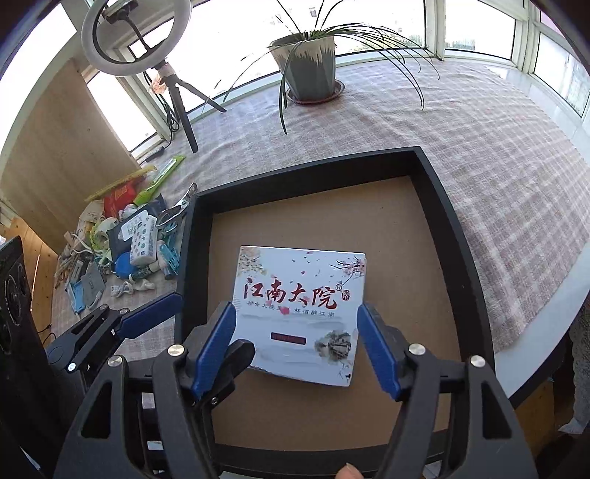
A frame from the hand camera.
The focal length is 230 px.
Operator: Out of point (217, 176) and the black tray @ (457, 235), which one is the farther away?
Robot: point (217, 176)
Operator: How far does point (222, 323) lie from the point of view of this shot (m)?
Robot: about 0.096 meters
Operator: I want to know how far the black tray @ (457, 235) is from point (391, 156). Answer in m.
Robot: about 0.128 meters
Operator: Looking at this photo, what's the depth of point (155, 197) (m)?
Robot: about 0.401 meters
